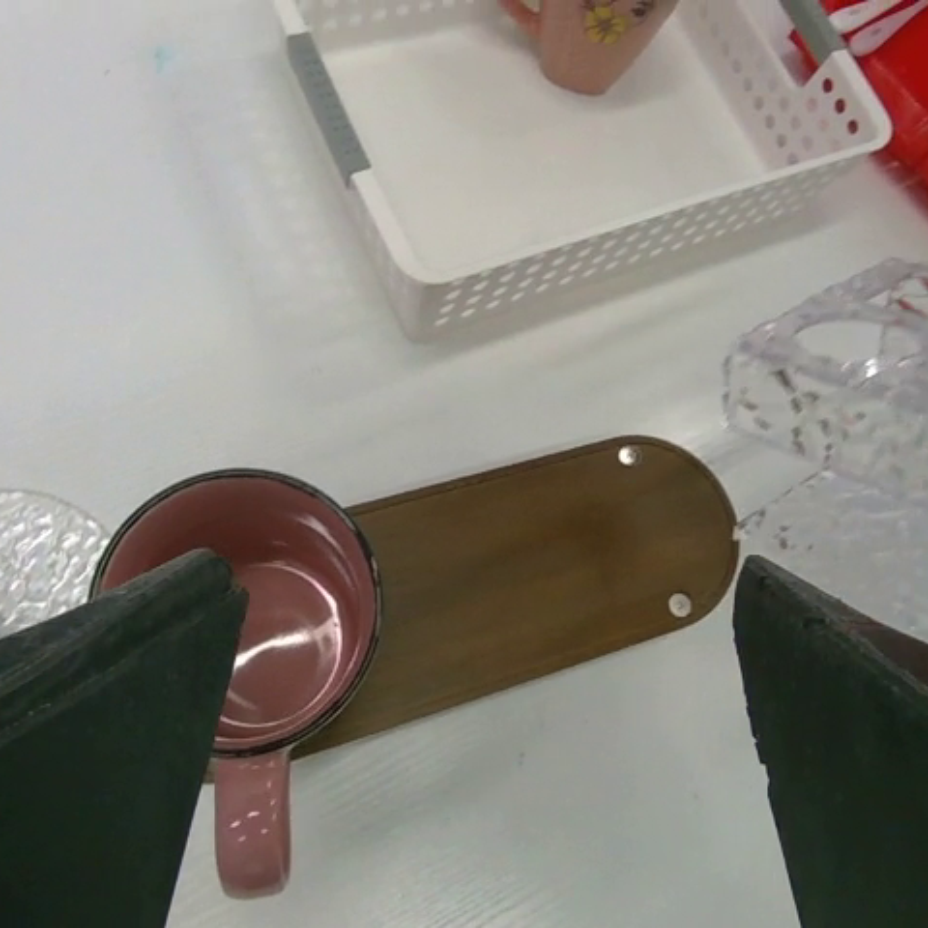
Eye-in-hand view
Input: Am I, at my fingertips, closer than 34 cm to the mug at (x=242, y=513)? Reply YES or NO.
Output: YES
